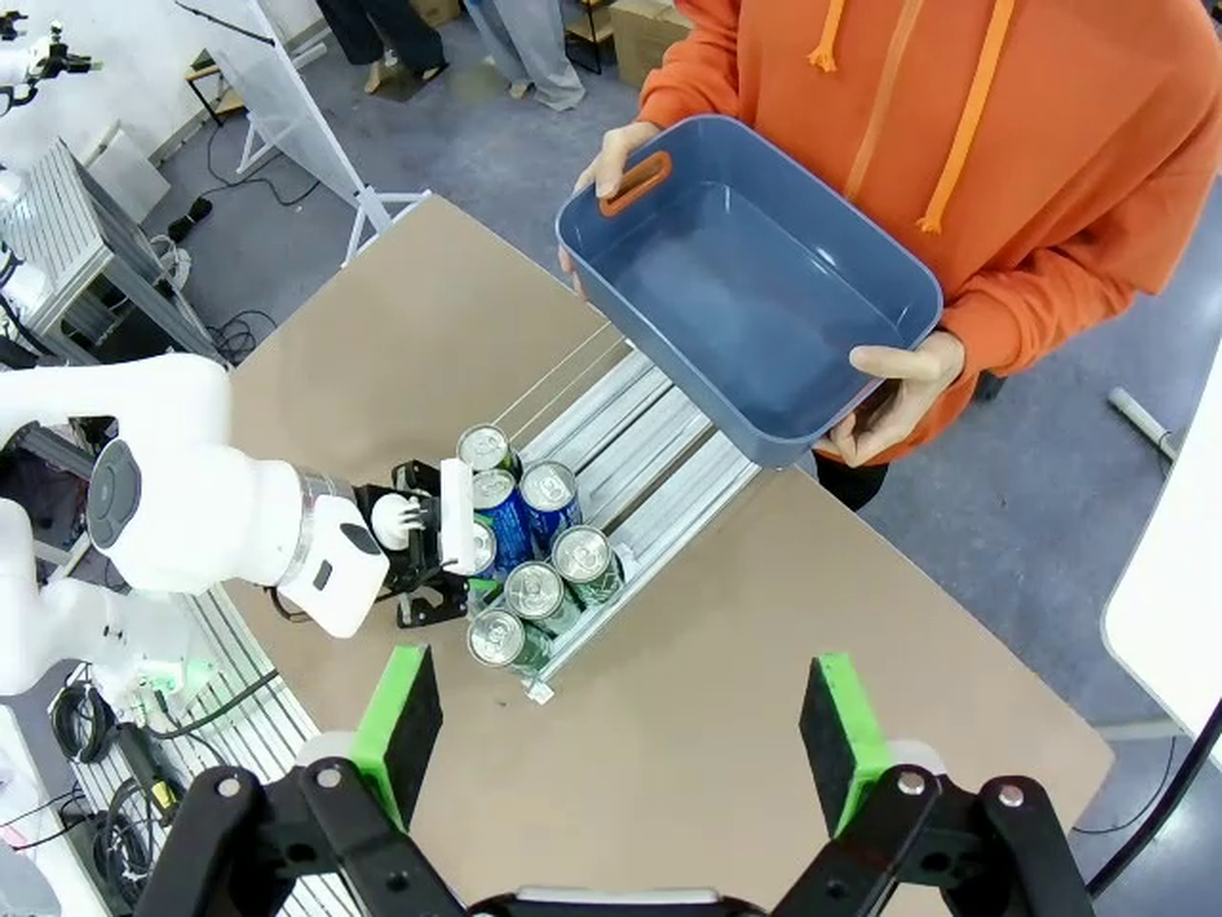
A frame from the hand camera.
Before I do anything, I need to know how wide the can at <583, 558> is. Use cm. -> ~4.8 centimeters.
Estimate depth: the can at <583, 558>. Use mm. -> ~596 millimeters.
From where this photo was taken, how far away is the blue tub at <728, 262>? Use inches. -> ~24.1 inches.
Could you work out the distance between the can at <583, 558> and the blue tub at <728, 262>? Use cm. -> ~30.2 centimeters.
